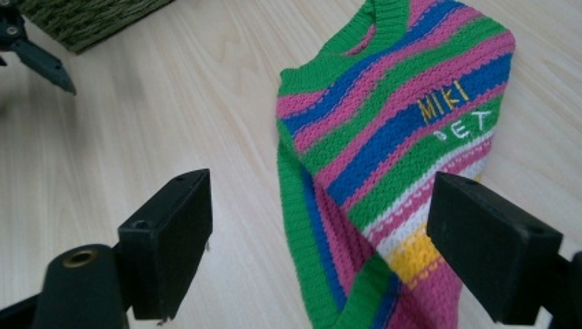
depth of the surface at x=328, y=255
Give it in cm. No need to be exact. 18 centimeters
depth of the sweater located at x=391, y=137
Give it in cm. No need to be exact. 16 centimeters
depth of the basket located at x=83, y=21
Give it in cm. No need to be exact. 28 centimeters
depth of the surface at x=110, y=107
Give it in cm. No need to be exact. 27 centimeters
